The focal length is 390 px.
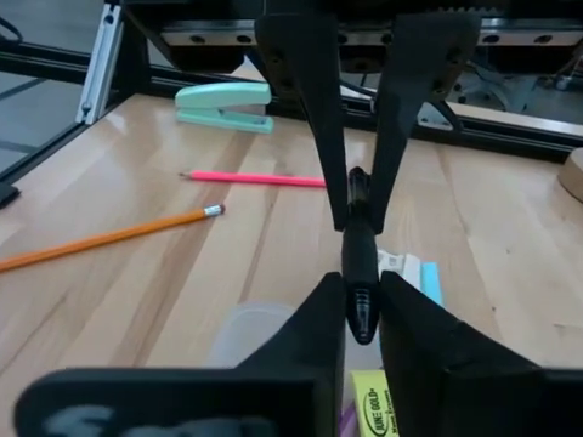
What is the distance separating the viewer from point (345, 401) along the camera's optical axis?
215 mm

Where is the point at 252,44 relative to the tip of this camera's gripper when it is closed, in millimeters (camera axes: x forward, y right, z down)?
(61, -35, -94)

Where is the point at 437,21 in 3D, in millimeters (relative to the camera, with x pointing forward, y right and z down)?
(128, 49, -66)

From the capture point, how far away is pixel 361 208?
14.0 cm

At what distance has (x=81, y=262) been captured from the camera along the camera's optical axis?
0.29m

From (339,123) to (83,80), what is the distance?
0.53 m

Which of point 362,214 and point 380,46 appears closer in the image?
point 362,214

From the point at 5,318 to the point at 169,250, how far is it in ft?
0.35

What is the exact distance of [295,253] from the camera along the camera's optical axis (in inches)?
12.73

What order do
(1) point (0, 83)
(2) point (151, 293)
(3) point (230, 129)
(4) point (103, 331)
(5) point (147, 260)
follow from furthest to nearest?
(1) point (0, 83) > (3) point (230, 129) > (5) point (147, 260) > (2) point (151, 293) > (4) point (103, 331)

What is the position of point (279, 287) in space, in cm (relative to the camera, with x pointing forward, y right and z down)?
(29.2, -0.8, 5.1)

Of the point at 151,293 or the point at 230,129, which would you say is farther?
the point at 230,129

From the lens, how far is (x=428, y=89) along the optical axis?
0.452 ft

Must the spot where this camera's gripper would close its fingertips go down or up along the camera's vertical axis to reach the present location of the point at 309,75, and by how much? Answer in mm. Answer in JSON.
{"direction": "up", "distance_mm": 70}

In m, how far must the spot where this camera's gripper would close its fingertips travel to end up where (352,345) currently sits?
0.15

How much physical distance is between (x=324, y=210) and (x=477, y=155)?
0.27 metres

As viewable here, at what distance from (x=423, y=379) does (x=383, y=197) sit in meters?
0.08

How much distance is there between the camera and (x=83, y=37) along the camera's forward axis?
10.227 ft

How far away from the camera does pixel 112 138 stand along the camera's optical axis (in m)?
0.44

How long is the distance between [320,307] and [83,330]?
22.0cm

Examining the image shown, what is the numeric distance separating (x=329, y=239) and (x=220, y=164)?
157 mm

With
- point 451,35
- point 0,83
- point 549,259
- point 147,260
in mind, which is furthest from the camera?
point 0,83

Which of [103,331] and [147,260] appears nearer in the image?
[103,331]

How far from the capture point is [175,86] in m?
0.54

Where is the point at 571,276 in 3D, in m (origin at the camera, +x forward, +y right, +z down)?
(0.332, 0.251, 0.052)

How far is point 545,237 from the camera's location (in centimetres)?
37.8

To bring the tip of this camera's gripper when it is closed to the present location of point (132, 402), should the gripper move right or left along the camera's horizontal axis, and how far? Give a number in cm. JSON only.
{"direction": "left", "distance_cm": 3.3}
